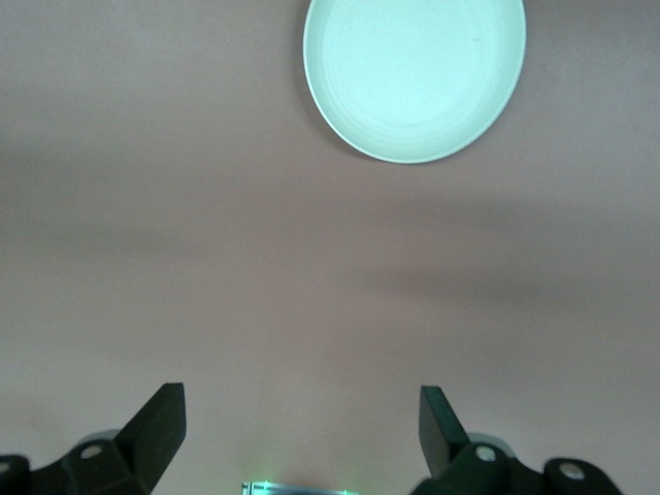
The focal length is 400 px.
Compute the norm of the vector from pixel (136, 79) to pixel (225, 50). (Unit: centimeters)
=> 10.6 centimeters
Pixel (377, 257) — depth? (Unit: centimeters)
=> 50.7 centimeters
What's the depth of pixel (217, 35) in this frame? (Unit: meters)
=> 0.424 meters
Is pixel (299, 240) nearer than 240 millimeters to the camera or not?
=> no
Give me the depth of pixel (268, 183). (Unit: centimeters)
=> 47.7 centimeters
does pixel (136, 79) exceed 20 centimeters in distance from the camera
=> yes
